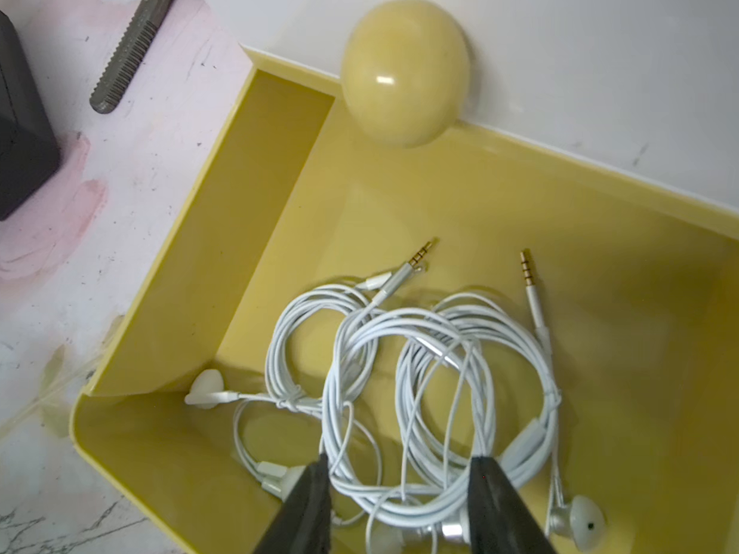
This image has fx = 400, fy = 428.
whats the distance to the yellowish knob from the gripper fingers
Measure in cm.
8.8
